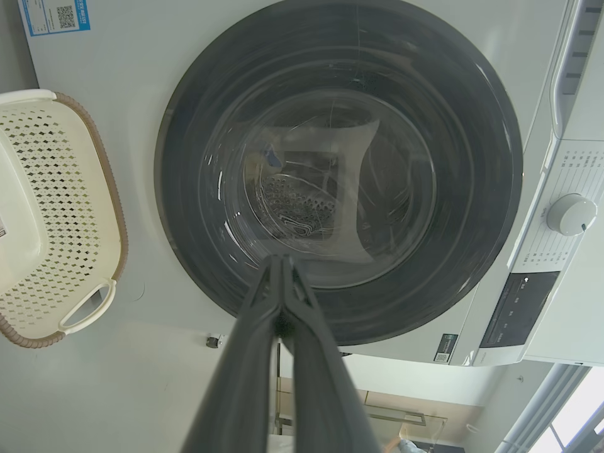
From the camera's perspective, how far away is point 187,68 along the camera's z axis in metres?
0.37

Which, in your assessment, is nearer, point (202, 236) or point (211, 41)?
point (211, 41)

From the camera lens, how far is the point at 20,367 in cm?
44.8

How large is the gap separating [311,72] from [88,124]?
1.011ft

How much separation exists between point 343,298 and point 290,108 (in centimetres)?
29.7

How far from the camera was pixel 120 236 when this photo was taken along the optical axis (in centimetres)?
47.6

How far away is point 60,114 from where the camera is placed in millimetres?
371

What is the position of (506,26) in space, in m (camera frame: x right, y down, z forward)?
(0.211, -0.207, 0.319)

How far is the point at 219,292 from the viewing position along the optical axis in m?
0.48

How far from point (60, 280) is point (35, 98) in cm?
27.5

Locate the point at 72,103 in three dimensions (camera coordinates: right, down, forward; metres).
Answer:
(-0.291, -0.156, 0.357)

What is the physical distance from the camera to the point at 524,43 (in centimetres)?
32.4

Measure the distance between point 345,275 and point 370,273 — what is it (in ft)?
0.13

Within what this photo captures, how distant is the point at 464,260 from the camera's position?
0.40 m

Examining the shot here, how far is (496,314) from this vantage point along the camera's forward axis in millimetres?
476

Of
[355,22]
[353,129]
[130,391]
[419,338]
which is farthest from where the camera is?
[130,391]

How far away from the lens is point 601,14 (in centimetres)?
30.5

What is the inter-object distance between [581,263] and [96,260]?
0.72 meters

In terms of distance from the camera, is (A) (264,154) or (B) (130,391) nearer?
(A) (264,154)

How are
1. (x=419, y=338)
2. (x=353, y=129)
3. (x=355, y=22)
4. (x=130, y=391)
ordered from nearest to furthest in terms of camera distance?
(x=355, y=22) → (x=353, y=129) → (x=419, y=338) → (x=130, y=391)

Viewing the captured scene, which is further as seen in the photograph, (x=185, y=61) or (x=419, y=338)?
(x=419, y=338)

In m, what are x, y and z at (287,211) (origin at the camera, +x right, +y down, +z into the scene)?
(-0.024, -0.023, 0.481)

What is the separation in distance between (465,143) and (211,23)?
13.11 inches
